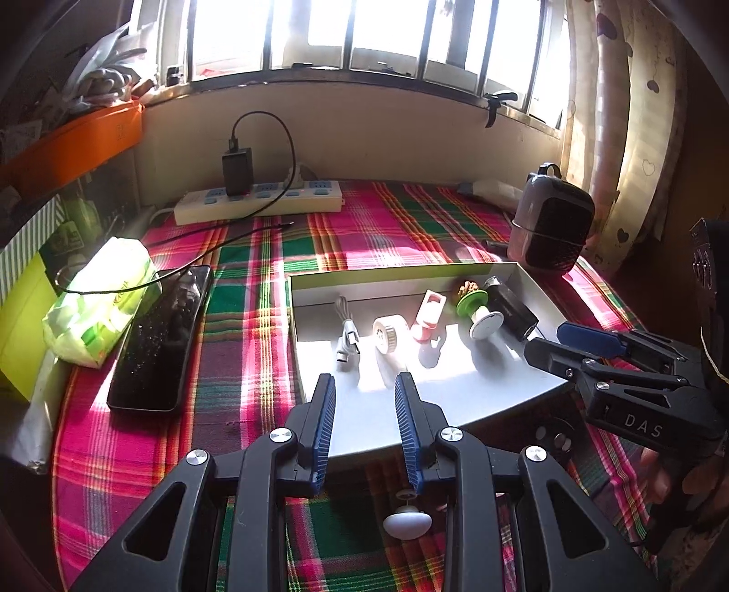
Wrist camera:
What's the distance to pixel (358, 469) from the camera position?
5.9 inches
Which is further off, pixel (367, 475) or pixel (585, 305)?
Pixel (585, 305)
Let me know whether pixel (403, 209) is farther from the camera than 20 inches.
No
Which is nearer to the camera, would you say: pixel (465, 185) or pixel (153, 289)?
Pixel (153, 289)
